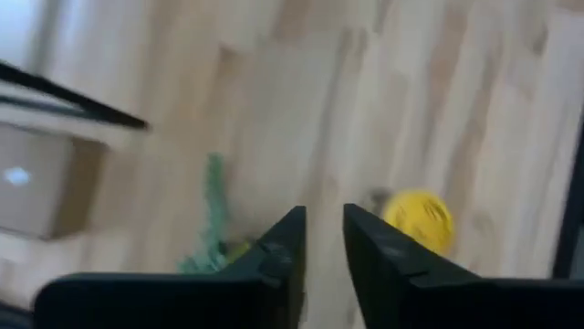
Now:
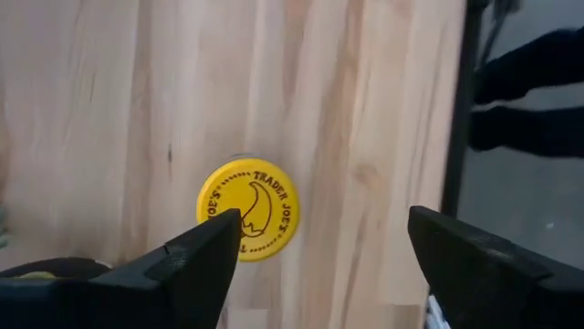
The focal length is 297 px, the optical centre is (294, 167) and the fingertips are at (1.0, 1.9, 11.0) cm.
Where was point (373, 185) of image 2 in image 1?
[487, 232]
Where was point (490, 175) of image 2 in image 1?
out of view
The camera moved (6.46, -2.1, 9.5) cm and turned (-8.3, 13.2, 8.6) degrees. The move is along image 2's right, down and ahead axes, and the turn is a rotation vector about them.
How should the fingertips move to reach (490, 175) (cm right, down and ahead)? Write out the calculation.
Same point in image 1: out of view, so can't triangulate
Depth by eye ≈ 29.4 cm
Right of the camera ≈ 19.7 cm
Down from the camera ≈ 0.9 cm
From the fingertips = (right, down, depth) − fingertips = (19.7, 0.9, 29.4) − (1.0, 1.9, 11.0) = (18.7, -1.0, 18.4) cm
Between the fingers? no
